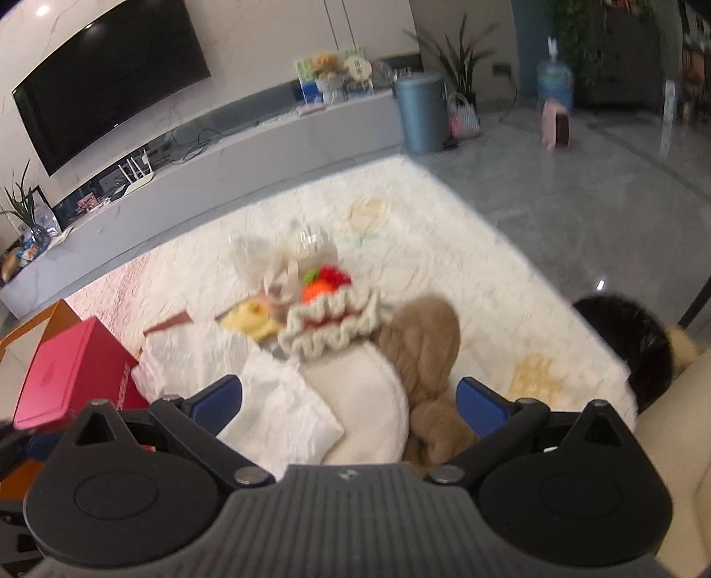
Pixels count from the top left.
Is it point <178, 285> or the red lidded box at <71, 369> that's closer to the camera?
red lidded box at <71, 369>
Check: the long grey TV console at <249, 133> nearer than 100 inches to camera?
Yes
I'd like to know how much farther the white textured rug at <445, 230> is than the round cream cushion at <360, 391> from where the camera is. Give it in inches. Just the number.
7
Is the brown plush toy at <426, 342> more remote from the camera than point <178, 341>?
No
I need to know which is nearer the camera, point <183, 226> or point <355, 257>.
point <355, 257>
